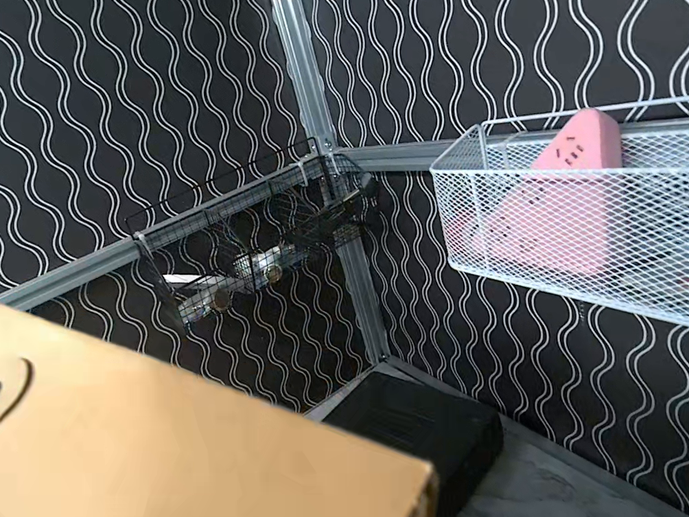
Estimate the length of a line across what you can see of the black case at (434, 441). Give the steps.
Real span ≈ 23.4 cm
Edges: (370, 374), (476, 485)
Apparent span = √((476 - 370)² + (485 - 374)²) = 153 px
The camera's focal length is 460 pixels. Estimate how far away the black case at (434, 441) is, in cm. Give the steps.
Distance from the camera = focal length × real span / apparent span = 460 × 23.4 / 153 = 70.4 cm
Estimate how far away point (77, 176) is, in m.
0.667
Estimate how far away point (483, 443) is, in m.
0.617
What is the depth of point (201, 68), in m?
0.732
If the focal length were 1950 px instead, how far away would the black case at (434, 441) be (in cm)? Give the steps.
Distance from the camera = focal length × real span / apparent span = 1950 × 23.4 / 153 = 298.2 cm
